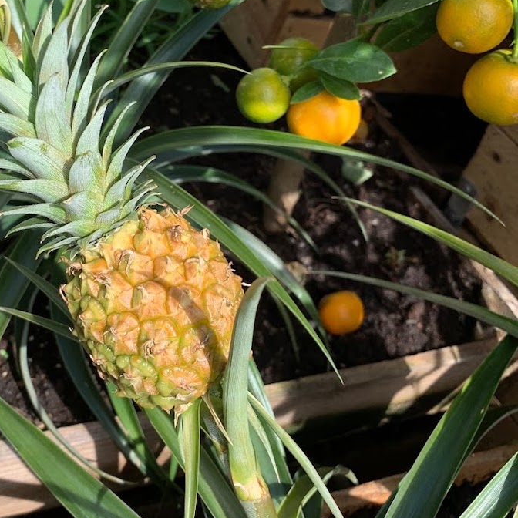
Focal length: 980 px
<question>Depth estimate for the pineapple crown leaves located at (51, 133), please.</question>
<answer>46.6 cm</answer>
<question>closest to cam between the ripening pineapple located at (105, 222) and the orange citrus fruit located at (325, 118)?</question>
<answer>the ripening pineapple</answer>
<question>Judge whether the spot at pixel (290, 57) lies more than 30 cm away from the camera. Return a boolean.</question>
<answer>true</answer>
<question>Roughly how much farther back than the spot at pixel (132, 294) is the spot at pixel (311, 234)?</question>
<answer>32.6 cm</answer>
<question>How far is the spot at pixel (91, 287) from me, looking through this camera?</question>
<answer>43.3 cm</answer>
